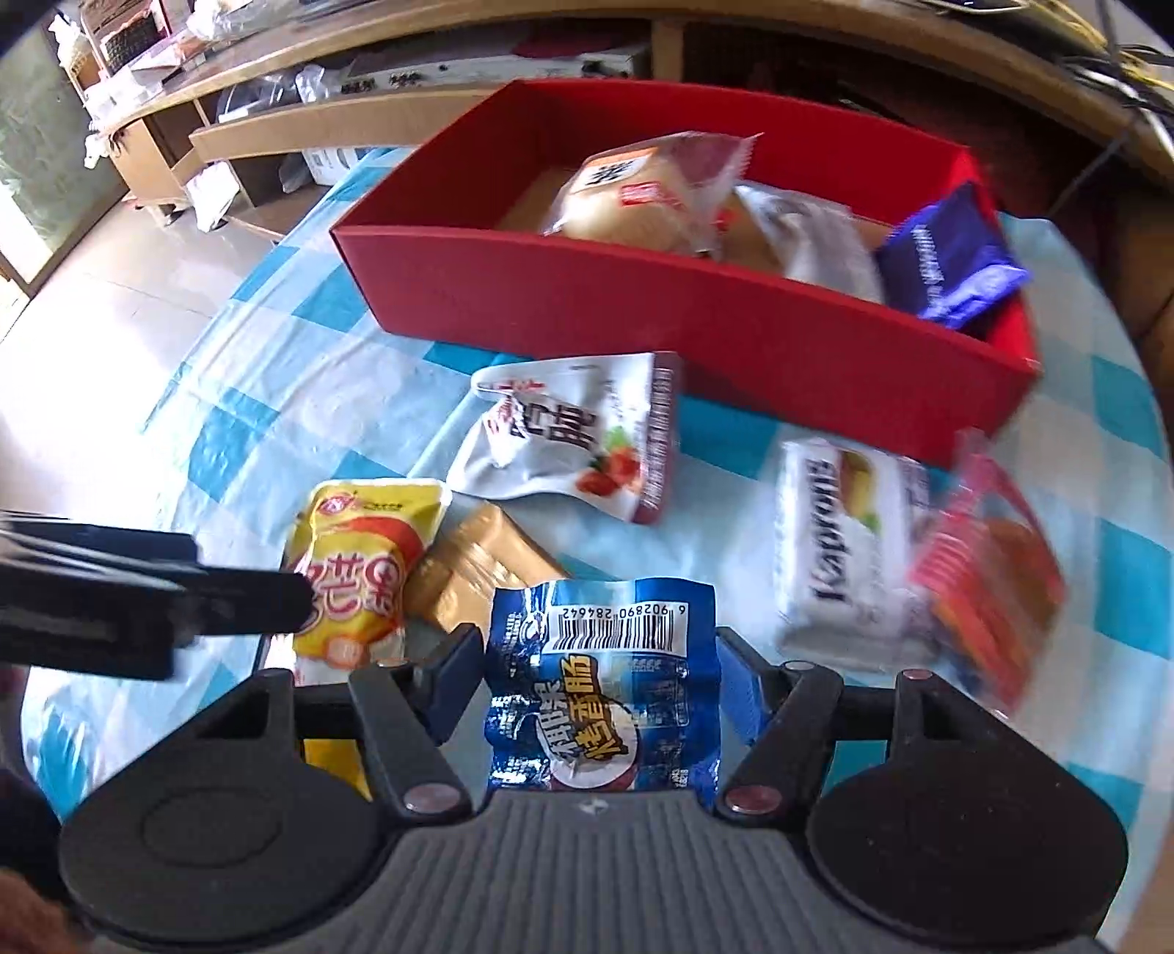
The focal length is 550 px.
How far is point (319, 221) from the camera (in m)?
0.329
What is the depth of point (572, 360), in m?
0.211
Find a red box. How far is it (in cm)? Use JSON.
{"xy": [705, 312], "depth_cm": 17.5}
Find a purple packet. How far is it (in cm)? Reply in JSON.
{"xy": [947, 265], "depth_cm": 17.6}
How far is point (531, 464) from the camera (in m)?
0.203
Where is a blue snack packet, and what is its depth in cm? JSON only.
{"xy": [599, 687], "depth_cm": 12.8}
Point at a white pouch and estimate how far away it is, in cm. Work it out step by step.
Position in the image: (580, 437)
Opposite edges: (483, 411), (678, 443)
Apparent span = √((678 − 483)² + (443 − 411)²) = 198 px
Actual span ≈ 7.8 cm
Depth = focal length × actual span / apparent span = 550 × 7.8 / 198 = 21.7 cm
